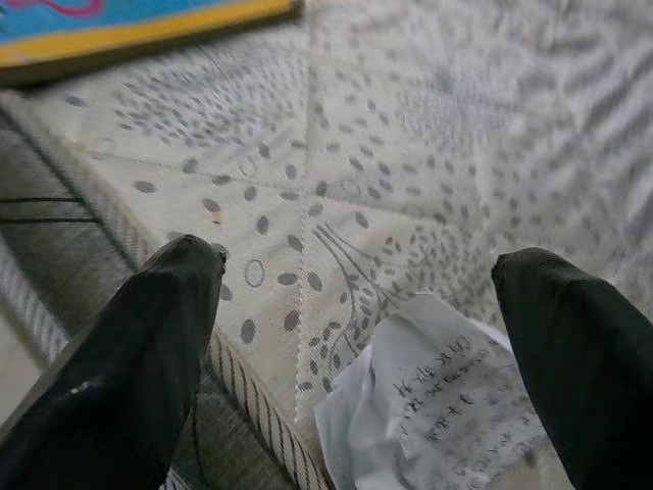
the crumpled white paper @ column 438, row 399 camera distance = 14.0 cm
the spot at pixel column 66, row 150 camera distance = 16.3 cm
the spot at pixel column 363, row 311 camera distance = 16.9 cm
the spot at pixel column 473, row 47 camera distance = 30.1 cm
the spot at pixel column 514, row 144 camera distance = 25.7 cm
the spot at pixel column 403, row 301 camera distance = 17.7 cm
